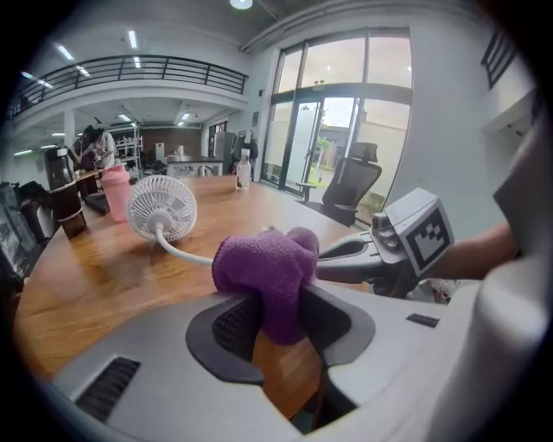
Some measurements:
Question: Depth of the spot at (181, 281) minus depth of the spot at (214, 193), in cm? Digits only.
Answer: -37.8

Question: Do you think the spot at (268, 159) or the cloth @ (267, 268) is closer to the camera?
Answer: cloth @ (267, 268)

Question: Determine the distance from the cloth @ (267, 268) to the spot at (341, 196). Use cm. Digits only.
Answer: 131.9

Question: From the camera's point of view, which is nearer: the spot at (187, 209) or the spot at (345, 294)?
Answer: spot at (345, 294)

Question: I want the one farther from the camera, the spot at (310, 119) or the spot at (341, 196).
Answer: spot at (310, 119)

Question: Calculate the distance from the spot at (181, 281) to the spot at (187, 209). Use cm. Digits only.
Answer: 14.1

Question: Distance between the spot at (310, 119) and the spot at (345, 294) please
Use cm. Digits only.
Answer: 355.1

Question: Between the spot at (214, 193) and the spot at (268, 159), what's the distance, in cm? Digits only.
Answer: 364.0

